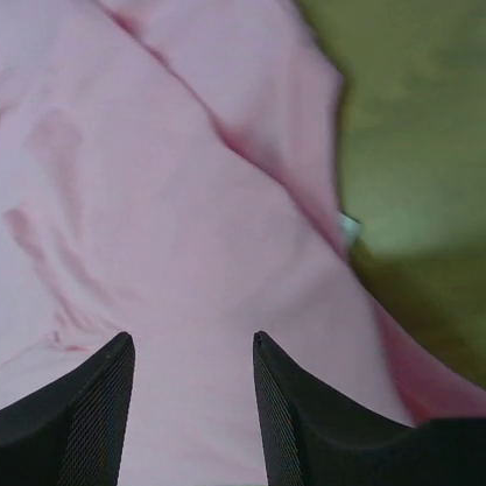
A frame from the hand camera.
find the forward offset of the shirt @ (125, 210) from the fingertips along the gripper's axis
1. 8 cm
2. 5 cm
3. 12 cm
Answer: 3. 12 cm
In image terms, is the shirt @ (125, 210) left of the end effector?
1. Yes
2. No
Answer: 1. Yes
